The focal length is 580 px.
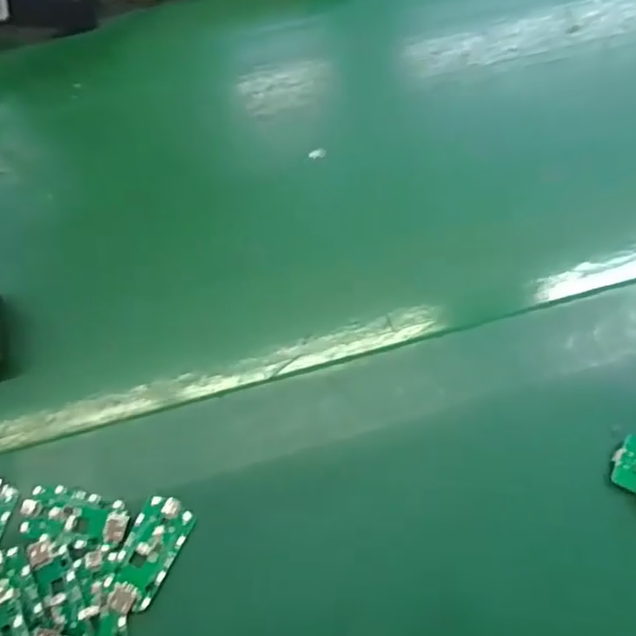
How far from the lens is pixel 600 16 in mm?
543

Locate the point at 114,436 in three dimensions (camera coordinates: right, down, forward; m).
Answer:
(-0.128, 0.073, 0.358)

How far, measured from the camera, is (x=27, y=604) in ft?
1.06

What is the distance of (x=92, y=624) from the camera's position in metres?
0.33

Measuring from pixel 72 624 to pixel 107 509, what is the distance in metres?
0.06

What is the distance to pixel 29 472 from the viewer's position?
0.35m

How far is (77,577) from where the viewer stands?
0.33m

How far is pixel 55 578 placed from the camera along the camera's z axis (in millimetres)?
334

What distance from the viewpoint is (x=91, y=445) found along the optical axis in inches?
14.14

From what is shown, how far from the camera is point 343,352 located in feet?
1.34

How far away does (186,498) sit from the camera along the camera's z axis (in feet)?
1.16

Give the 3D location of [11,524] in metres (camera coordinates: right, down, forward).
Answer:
(-0.184, 0.123, 0.343)

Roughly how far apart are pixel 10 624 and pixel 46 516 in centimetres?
5.7

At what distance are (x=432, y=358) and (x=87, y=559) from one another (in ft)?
0.81

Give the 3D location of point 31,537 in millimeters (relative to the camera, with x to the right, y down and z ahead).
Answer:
(-170, 130, 340)
